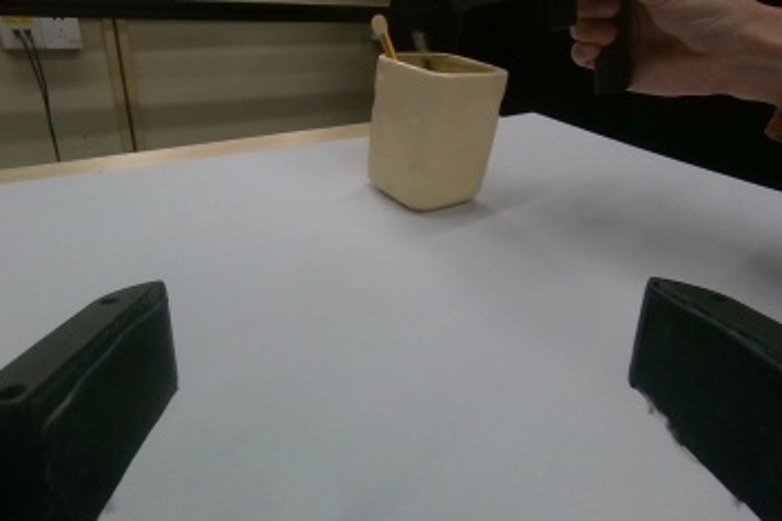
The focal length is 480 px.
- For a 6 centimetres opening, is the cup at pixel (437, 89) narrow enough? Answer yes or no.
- No.
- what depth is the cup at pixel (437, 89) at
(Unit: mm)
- 340 millimetres.
